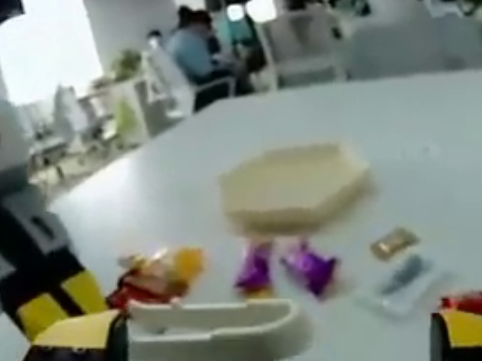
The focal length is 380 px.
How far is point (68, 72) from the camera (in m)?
4.76
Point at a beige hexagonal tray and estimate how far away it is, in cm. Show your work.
Pixel: (292, 189)
Edges: (220, 197), (367, 181)
Apparent span = sqrt((367 - 220)**2 + (197 - 181)**2) = 148 px
Physical span ~ 19.7 cm
Depth = focal length * physical span / apparent span = 380 * 19.7 / 148 = 50.6 cm
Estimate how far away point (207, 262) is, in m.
0.40
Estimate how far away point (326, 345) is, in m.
0.26
